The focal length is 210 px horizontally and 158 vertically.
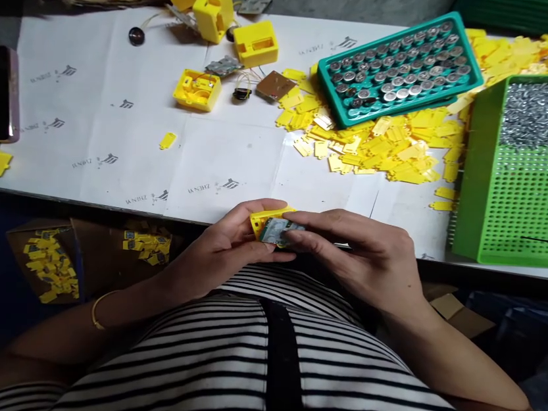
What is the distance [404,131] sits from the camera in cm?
25.5

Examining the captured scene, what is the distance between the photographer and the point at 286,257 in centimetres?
20.2

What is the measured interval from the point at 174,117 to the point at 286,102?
0.141 meters

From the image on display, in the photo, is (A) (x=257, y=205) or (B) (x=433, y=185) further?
(B) (x=433, y=185)

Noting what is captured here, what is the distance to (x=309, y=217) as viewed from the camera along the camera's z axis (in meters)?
0.169

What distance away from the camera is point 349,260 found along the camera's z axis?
0.168 m

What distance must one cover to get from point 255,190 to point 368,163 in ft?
0.453

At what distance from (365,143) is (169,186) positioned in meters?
0.246

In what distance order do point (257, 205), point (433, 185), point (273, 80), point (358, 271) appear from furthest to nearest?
1. point (433, 185)
2. point (273, 80)
3. point (257, 205)
4. point (358, 271)

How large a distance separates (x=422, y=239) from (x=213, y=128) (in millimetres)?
311

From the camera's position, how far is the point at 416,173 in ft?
0.884

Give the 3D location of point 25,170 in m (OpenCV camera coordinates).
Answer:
(-0.345, -0.064, 0.246)

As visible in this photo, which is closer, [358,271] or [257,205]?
[358,271]

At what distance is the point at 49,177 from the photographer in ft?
0.817

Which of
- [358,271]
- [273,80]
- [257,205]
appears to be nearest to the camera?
[358,271]

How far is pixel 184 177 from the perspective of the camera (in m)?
0.259

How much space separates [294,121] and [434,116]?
0.152 meters

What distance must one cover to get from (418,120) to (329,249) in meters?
0.222

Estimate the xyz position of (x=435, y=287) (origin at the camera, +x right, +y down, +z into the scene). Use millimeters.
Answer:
(580, 399, 882)

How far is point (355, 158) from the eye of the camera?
0.865ft

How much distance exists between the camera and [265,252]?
186 millimetres

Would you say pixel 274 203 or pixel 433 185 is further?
pixel 433 185

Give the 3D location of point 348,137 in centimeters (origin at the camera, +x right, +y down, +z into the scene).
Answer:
(8.2, -10.3, 25.5)
